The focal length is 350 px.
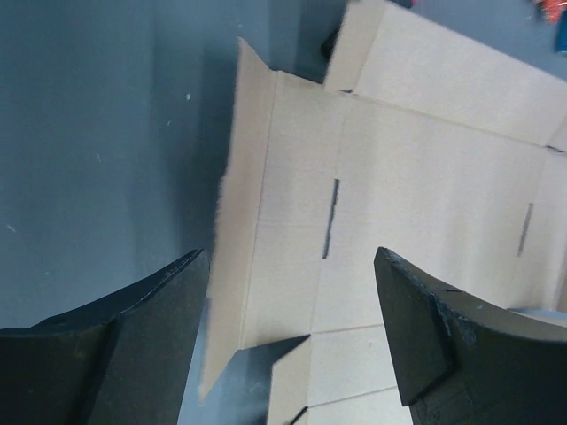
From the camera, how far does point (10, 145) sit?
0.163 metres

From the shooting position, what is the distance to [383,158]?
0.266 metres

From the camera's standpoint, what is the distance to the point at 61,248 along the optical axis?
181mm

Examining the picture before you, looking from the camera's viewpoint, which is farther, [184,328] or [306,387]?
[306,387]

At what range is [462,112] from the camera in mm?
296

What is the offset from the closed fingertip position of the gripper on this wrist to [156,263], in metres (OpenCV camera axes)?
(-0.079, 0.011, 0.055)

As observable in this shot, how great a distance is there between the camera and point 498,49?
0.301 m

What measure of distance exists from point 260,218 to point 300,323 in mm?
90

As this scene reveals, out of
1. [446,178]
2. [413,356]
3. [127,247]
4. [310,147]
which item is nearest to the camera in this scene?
[413,356]

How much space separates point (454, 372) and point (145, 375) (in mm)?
75

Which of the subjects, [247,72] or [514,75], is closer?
[247,72]

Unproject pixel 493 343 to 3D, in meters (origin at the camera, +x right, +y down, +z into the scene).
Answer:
(0.037, 0.024, 0.062)

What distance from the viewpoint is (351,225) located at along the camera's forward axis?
10.41 inches

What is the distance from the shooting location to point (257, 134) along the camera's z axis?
0.217 meters

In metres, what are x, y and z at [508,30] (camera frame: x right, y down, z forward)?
(0.196, -0.162, 0.303)

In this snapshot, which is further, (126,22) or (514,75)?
(514,75)

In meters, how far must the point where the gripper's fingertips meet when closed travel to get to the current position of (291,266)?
0.100

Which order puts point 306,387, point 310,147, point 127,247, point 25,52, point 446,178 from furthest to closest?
point 446,178 → point 306,387 → point 310,147 → point 127,247 → point 25,52

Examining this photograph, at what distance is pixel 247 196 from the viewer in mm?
223

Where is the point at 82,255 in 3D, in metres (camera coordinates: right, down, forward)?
(-0.111, 0.023, 0.186)

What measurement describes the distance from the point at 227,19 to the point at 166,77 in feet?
0.162

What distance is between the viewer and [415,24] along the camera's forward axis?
256 mm

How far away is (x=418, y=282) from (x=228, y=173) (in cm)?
14.1

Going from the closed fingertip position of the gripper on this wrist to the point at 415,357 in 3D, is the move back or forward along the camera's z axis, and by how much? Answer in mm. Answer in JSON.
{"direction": "back", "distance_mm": 48}

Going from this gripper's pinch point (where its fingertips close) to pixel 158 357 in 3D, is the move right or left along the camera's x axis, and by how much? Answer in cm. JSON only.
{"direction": "left", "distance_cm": 3.7}

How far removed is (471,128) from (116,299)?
315 millimetres

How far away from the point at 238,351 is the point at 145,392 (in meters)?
0.161
